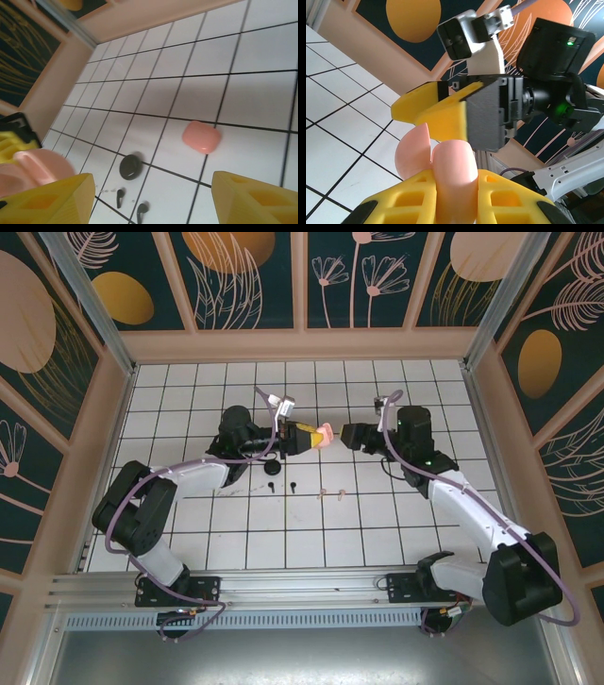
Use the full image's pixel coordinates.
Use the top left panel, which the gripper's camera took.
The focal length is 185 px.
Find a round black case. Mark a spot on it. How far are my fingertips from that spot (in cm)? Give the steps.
Where the fingertips would meet: pixel (153, 181), depth ≈ 9.3 cm
Round black case: pixel (130, 166), depth ≈ 34.8 cm
Ahead = object depth − fingertip depth = 34.8 − 9.3 = 25.5 cm
Right of the fingertips ≈ -3.7 cm
Down from the fingertips ≈ 6.5 cm
Total distance = √(ahead² + right² + down²) = √(25.5² + (-3.7)² + 6.5²) = 26.6 cm
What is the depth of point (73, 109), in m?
0.645
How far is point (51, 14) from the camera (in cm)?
71.4
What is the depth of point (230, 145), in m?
0.277
